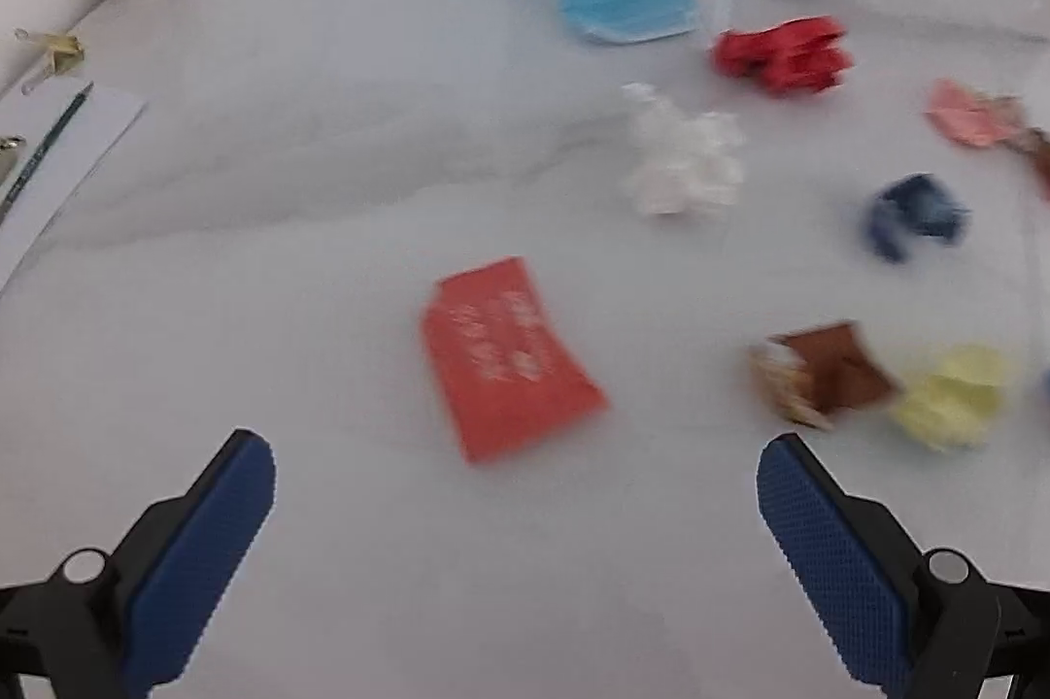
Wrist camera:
1. If I want a cropped picture showing the red crumpled wrapper at (786, 54) without the yellow paper wad at (959, 397), should I cut from the left or right side?
right
2. To grab the red packet at (512, 370) from the side while staying clear of the white tissue wad at (684, 151), approach from its left or right side, camera's view?
left
3. If a robot asked for the item further right, in the camera's view, chose wrongly, which did it take, the red packet at (512, 370) or the yellow paper wad at (959, 397)?
the red packet
4. If you swept your gaze across the photo from one side edge to the other, which edge, right or left, should you start from to reach the red crumpled wrapper at (786, 54) as late as possible?
left
